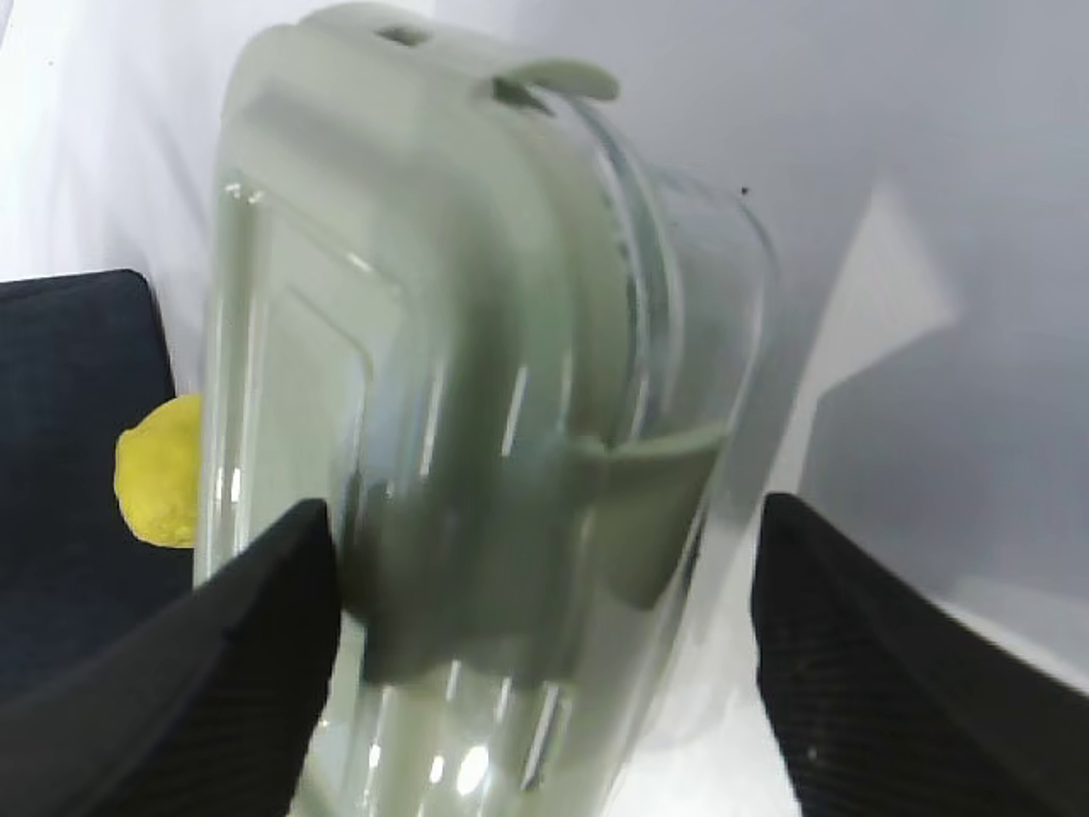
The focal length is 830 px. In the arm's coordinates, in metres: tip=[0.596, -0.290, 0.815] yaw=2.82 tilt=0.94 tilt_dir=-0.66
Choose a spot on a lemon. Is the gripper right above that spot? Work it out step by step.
Lemon: at (157, 474)
Where the gripper would land: (540, 552)
Error right in the image ≈ -0.188 m
Error up in the image ≈ -0.026 m (measured in the arm's xy plane; from this camera angle, the point appears above the landing spot)
Image right, in the arm's axes = (cos(yaw), sin(yaw)) = (cos(2.82), sin(2.82)) = (-0.949, 0.316)
Image up, in the arm's axes = (-sin(yaw), cos(yaw)) = (-0.316, -0.949)
Move = error right * image right + error up * image up = -0.188 * (-0.949, 0.316) + (-0.026) * (-0.316, -0.949) = (0.187, -0.035) m
Goal = tip + move = (0.596, -0.290) + (0.187, -0.035) = (0.783, -0.325) m
Length of the move = sqrt(0.187^2 + (-0.035)^2) = 0.190 m
Lined up (within 0.02 m)? 0.190 >= 0.02, so no
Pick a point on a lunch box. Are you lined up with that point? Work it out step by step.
Lunch box: at (477, 426)
Where the gripper would land: (540, 552)
Error right in the image ≈ 0.017 m (measured in the arm's xy plane; from this camera angle, the point appears left of the landing spot)
Error up in the image ≈ 0.025 m
Image right, in the arm's axes = (cos(yaw), sin(yaw)) = (cos(2.82), sin(2.82)) = (-0.949, 0.316)
Image up, in the arm's axes = (-sin(yaw), cos(yaw)) = (-0.316, -0.949)
Move = error right * image right + error up * image up = 0.017 * (-0.949, 0.316) + 0.025 * (-0.316, -0.949) = (-0.024, -0.018) m
Goal = tip + move = (0.596, -0.290) + (-0.024, -0.018) = (0.572, -0.308) m
Length of the move = sqrt((-0.024)^2 + (-0.018)^2) = 0.030 m
Lined up (within 0.02 m)? 0.030 >= 0.02, so no
